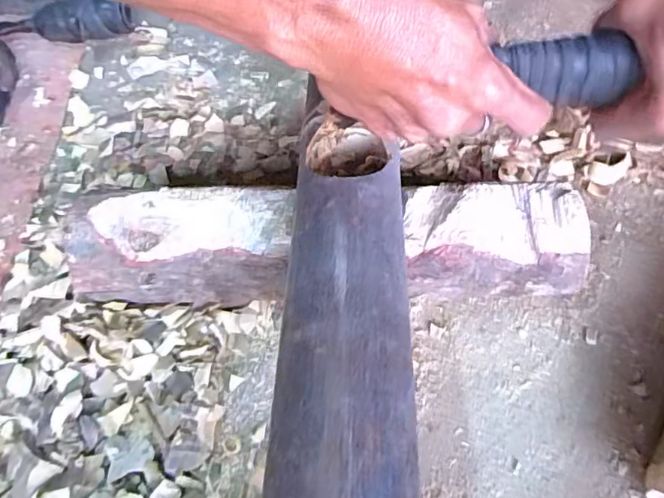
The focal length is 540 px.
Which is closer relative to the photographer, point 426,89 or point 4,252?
point 426,89

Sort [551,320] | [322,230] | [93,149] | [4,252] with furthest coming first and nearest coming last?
[93,149] → [4,252] → [551,320] → [322,230]

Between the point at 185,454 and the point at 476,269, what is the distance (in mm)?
198

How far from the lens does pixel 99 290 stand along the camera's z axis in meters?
0.330

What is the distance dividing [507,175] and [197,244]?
0.228m

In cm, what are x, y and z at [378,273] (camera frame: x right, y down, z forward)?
(2.2, 1.1, 25.0)

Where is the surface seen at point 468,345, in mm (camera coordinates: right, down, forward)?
(88, 62, 346)

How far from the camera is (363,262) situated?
0.821ft

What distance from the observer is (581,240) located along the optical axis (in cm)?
30.6

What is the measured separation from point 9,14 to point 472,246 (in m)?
0.503

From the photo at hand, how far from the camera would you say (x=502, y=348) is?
343 mm

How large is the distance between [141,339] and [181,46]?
277 millimetres

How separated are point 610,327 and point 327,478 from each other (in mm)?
234

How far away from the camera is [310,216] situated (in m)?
0.274

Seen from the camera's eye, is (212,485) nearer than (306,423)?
No

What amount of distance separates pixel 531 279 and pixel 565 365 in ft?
0.207

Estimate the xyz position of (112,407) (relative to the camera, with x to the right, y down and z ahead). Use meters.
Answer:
(-0.131, 0.094, 0.334)

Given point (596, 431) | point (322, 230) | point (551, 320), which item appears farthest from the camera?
point (551, 320)

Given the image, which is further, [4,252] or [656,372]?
[4,252]

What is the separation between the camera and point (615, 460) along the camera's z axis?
12.13 inches

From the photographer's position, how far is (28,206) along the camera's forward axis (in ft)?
1.333

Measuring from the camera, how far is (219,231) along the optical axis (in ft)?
1.055

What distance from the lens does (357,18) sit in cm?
21.6
